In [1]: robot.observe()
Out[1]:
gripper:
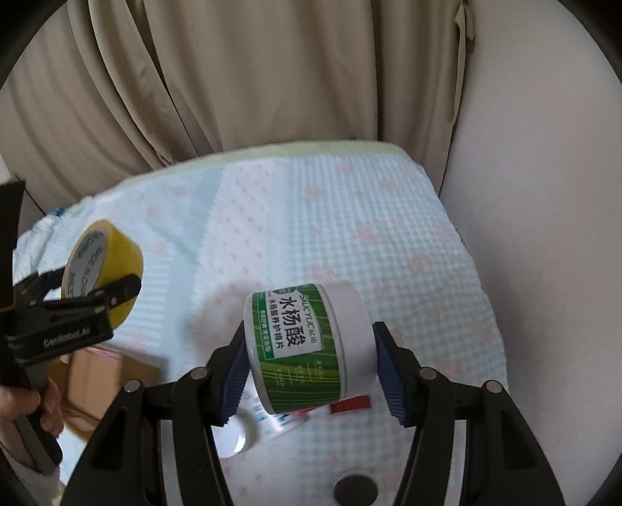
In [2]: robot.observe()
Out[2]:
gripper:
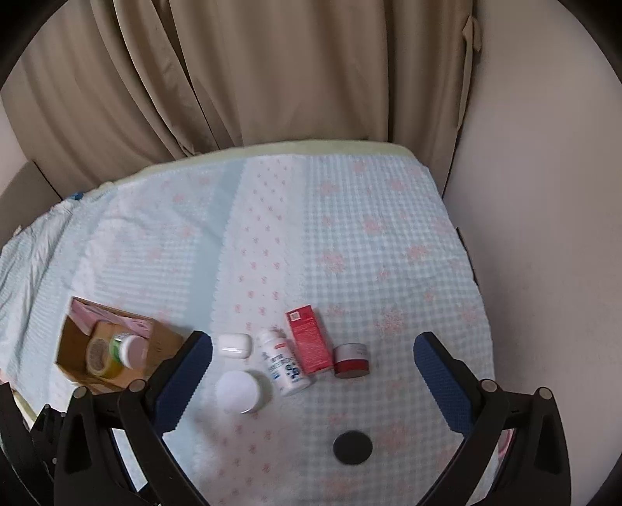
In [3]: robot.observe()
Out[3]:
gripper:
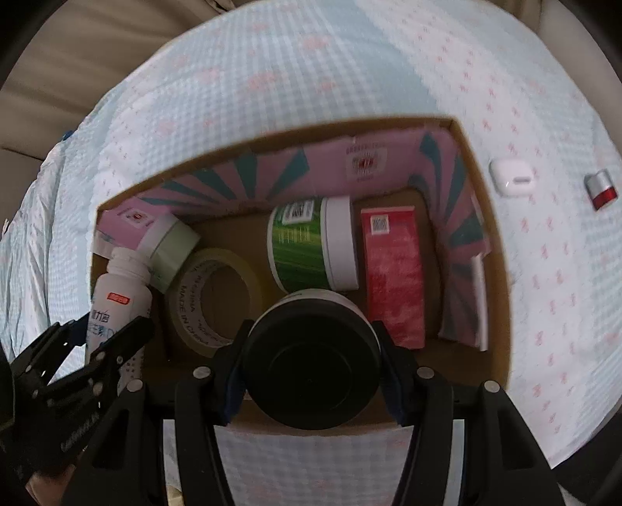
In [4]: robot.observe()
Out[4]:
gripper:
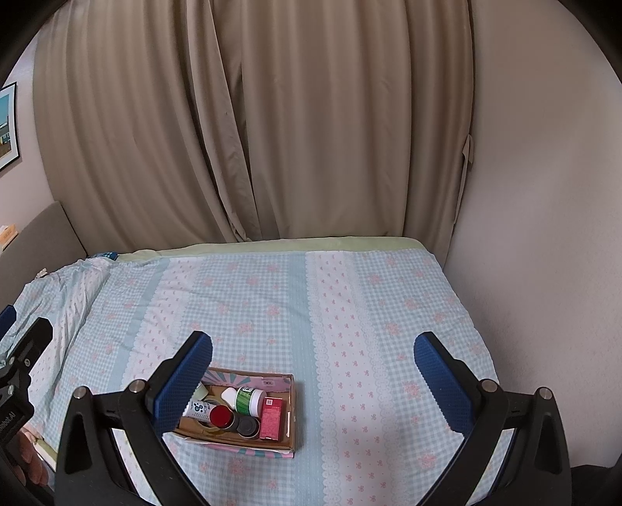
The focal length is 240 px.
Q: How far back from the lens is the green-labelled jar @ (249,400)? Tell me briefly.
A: It's 436 mm away.
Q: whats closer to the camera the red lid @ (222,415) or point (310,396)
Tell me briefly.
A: the red lid @ (222,415)
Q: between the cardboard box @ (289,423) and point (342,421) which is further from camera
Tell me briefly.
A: Point (342,421) is the farther one.
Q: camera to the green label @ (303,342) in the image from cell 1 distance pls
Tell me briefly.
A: About 96 mm from the camera.
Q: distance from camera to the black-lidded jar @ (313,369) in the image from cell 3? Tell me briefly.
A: It's about 74 mm away.
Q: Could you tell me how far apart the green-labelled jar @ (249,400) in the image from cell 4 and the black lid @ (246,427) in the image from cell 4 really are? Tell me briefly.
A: roughly 61 mm
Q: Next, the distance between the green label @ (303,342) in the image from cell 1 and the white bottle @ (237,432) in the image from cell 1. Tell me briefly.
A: Estimated: 229 mm.
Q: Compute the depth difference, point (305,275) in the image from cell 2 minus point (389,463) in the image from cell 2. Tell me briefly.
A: It's 187 mm deeper.
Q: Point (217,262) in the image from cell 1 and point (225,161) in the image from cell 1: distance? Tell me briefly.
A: Straight line: 339 mm.
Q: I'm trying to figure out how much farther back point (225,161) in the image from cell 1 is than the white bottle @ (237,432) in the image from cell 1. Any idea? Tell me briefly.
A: I'd say 360 mm.
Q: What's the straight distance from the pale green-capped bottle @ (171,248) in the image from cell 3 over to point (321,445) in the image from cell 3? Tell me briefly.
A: That's roughly 225 mm.
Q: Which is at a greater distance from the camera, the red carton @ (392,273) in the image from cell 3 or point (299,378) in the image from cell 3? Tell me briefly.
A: The red carton @ (392,273) in the image from cell 3, I'd say.
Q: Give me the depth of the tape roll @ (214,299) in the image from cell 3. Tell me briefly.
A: Approximately 220 mm.
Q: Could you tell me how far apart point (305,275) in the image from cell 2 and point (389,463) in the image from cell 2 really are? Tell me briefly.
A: My estimate is 346 mm.
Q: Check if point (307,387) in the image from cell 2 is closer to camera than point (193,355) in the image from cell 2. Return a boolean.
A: false
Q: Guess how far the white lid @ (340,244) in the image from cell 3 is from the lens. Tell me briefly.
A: Roughly 139 mm from the viewpoint.
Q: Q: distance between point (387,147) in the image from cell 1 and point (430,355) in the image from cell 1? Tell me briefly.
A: roughly 531 mm
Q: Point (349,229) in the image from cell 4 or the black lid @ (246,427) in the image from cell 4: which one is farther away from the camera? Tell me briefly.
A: The more distant is point (349,229) in the image from cell 4.
